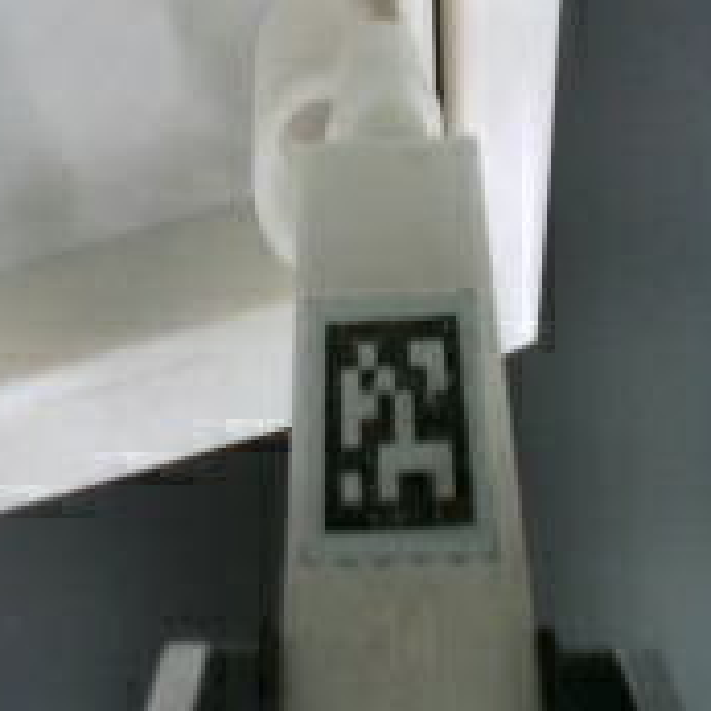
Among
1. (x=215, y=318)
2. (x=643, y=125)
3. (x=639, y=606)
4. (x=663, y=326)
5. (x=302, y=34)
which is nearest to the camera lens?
(x=302, y=34)

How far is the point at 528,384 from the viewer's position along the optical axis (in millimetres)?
223

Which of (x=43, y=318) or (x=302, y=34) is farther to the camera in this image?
(x=43, y=318)

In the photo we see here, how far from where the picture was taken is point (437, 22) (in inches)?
5.29

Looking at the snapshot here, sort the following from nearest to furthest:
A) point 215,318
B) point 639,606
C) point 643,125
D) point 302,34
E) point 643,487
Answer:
point 302,34 → point 215,318 → point 643,125 → point 643,487 → point 639,606

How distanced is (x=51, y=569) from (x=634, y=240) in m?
0.212

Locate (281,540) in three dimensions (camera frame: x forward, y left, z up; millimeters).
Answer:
(248, 28, -40)

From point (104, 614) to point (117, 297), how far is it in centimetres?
11.7

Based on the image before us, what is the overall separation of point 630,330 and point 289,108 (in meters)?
0.137

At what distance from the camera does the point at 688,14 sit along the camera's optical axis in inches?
6.67

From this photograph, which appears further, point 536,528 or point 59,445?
point 536,528

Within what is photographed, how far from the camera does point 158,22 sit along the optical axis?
0.152 m

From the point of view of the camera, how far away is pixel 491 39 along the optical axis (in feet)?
0.438

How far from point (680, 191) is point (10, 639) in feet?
0.840

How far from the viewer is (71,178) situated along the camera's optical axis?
6.54 inches

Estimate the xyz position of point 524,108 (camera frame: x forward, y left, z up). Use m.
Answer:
(0.141, -0.037, 0.030)

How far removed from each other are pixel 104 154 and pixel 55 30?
20 millimetres

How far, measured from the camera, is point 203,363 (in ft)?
0.534

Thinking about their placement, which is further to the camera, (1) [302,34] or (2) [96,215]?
(2) [96,215]

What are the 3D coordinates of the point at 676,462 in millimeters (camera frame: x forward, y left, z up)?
(251, -124, -23)

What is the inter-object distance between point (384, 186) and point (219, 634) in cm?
20.4

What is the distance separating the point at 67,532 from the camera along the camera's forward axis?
23.3 cm

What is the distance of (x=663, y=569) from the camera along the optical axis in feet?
0.928
